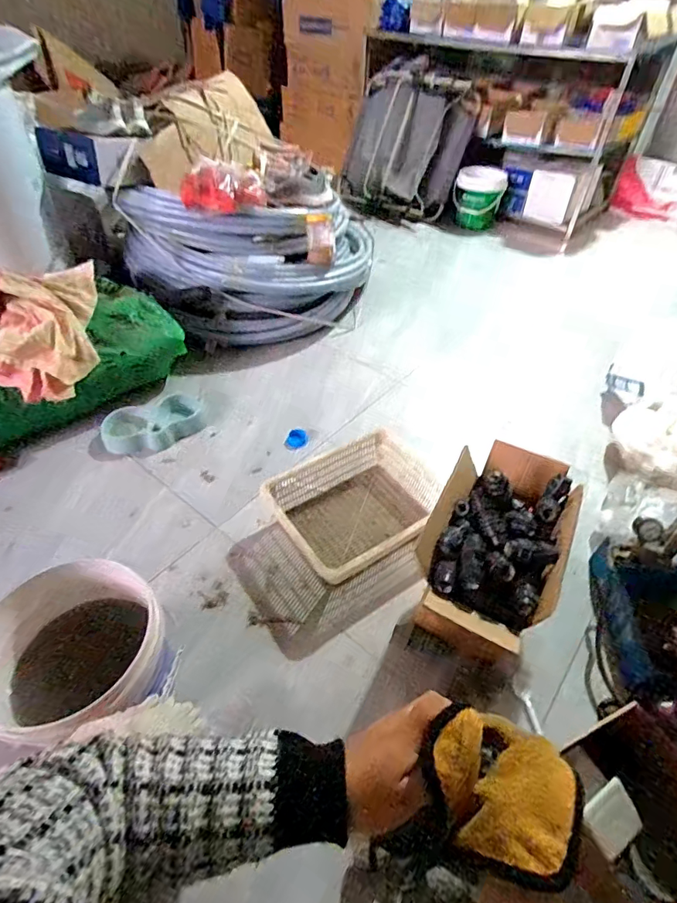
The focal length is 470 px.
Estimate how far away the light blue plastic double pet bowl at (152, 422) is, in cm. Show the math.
Edges: (101, 442), (203, 413)
Actual span ≈ 31.4 cm
Apparent span = √((203 - 101)² + (442 - 413)²) = 106 px
Depth = focal length · actual span / apparent span = 470 · 31.4 / 106 = 139.2 cm
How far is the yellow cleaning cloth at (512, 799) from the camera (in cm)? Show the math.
Edges: (502, 717), (503, 878)
Actual span ≈ 11.6 cm
Apparent span = √((503 - 502)² + (878 - 717)²) = 161 px
Depth = focal length · actual span / apparent span = 470 · 11.6 / 161 = 33.9 cm
